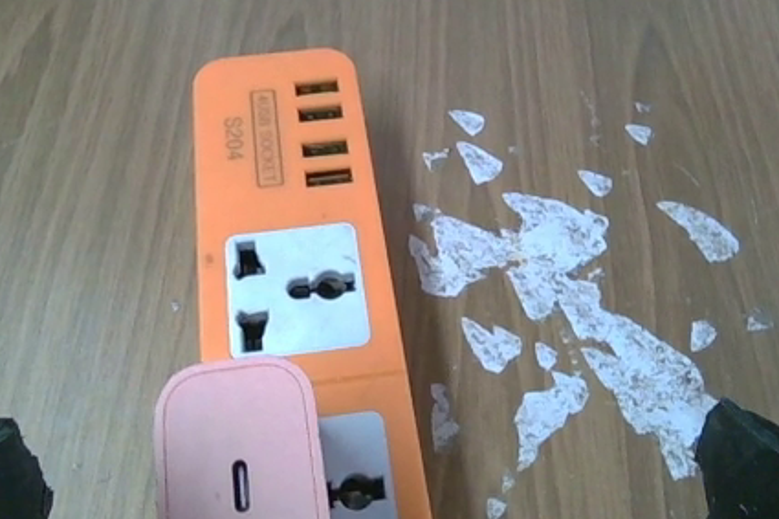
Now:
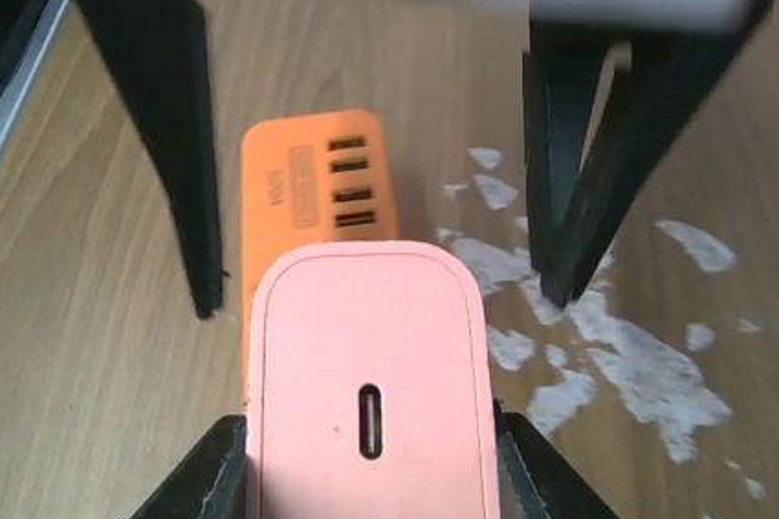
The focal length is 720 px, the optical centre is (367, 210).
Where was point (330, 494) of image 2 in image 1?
moved
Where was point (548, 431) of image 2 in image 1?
[538, 443]
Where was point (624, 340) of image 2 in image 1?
[620, 338]
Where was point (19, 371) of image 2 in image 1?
out of view
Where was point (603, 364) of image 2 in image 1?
[598, 365]
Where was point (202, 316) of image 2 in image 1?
moved
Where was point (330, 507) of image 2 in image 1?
moved
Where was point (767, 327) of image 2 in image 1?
[774, 325]
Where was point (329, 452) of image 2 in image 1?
moved
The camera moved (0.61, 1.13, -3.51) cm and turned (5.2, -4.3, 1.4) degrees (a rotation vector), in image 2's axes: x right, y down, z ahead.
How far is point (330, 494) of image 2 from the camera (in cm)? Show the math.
Match in image 1: it moved, so can't triangulate
Depth by eye ~ 7.7 cm
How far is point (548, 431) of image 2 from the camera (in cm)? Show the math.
Match in image 1: (538, 443)
Lens distortion: small
Without the rotation = (538, 443) rotated by (-5.2, 4.3, -1.4) degrees = (610, 518)
Parallax in y = 518 - 431 = 87 px
Pixels from centre = 518 - 210 = 308 px
Depth = (focal length * move down - pixels from centre * move ahead) / parallax = (720 * 1.13 - 308 * (-3.51)) / 87 = (813.6 - (-1081.08)) / 87 = 1894.68 / 87 = 21.8 cm
